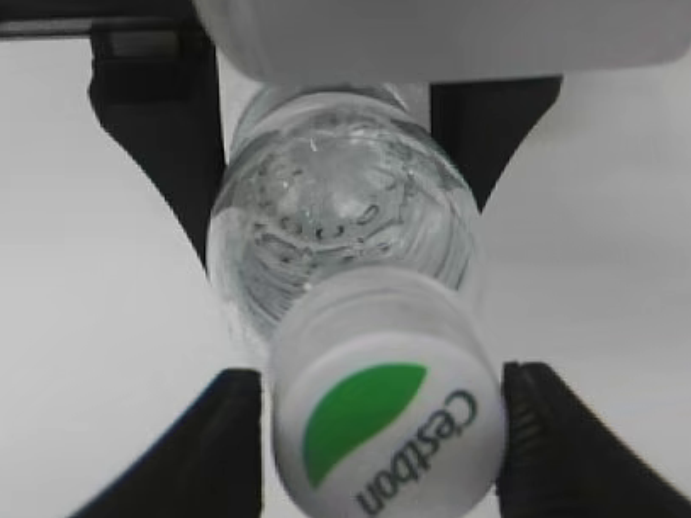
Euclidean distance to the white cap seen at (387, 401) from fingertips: 19 millimetres.
